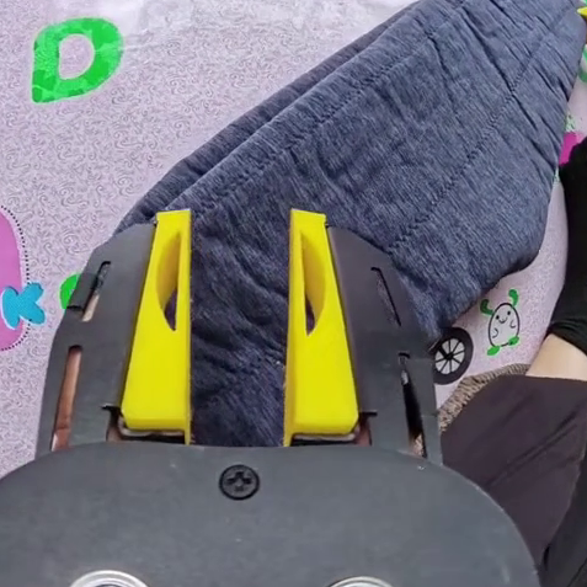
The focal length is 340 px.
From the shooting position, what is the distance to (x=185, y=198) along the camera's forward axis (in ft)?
0.74

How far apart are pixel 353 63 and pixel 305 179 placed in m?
0.13

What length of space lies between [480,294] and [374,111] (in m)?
0.19

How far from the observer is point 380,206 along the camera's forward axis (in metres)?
0.28

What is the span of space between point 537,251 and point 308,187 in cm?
25.9

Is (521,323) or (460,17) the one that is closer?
(460,17)

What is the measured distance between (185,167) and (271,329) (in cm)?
13.9

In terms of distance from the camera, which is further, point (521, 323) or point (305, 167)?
point (521, 323)

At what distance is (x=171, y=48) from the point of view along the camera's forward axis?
0.27 meters

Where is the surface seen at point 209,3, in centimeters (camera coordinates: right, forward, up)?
(-7.9, 27.1, 30.6)

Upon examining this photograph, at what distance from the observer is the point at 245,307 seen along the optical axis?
25.1 cm

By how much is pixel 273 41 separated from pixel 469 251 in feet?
0.93

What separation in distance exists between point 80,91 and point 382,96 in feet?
0.96

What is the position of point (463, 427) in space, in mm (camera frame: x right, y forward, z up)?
(180, 336, -145)

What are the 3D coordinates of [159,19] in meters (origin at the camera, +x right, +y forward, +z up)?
(-0.132, 0.261, 0.281)

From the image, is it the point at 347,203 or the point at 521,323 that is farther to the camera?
the point at 521,323

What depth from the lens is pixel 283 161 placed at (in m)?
0.25

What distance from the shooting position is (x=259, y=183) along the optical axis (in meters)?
0.24

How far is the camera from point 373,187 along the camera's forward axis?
0.899 feet

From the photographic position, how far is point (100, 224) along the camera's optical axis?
273 mm

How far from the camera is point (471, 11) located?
298mm
